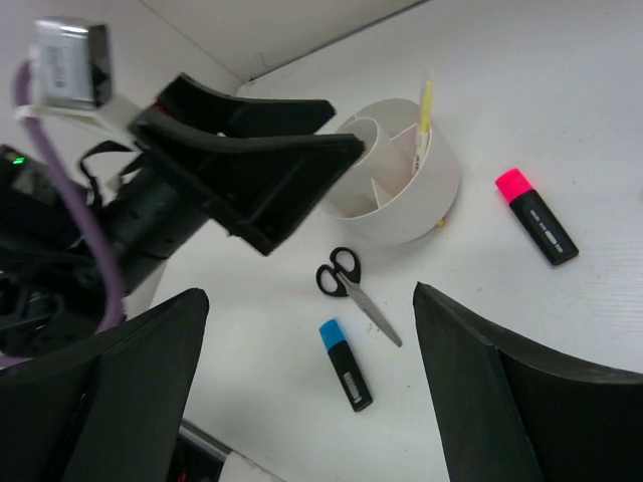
Q1. From the camera, how far is the white tub seen at (404, 217)?
A1. 389 mm

Q2. Estimate the camera's range to the spot at pixel (83, 86).
A2. 198 mm

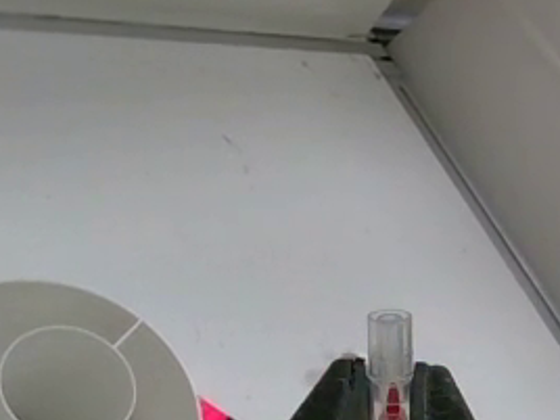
Q3. From the camera, how far is the spot at pixel (205, 375)?
A3. 575 mm

Q4. Estimate the camera's range to the spot at pixel (187, 124).
A4. 731 mm

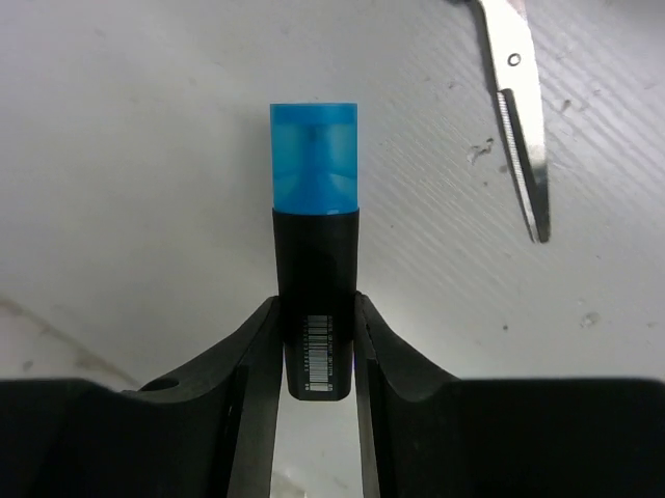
Q5. From the camera, how far is the blue highlighter seen at (315, 197)?
A5. 123 mm

Q6. Estimate the camera's range to the spot at pixel (212, 315).
A6. 182 mm

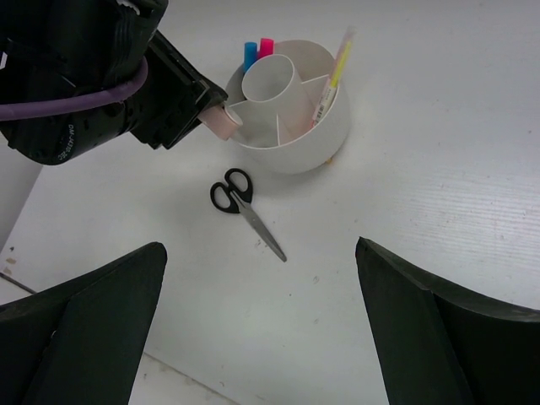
Q7. From the camera, how far is the scissors seen at (240, 202)?
A7. 458 mm

Q8. Estimate the camera's range to the worktop seen at (439, 169).
A8. 373 mm

